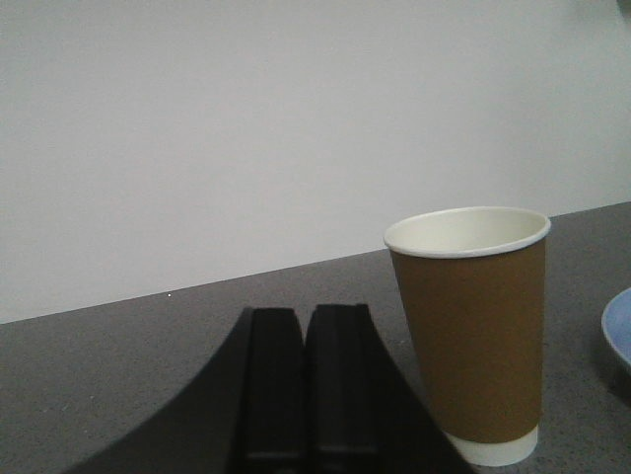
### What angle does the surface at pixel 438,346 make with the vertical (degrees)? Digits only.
8

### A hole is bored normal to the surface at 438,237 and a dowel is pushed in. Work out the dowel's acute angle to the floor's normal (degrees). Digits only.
72

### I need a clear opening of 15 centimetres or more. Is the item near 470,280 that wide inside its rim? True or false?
False.

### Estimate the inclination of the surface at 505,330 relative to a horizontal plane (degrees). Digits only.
83

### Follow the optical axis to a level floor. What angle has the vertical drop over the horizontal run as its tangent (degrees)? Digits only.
15

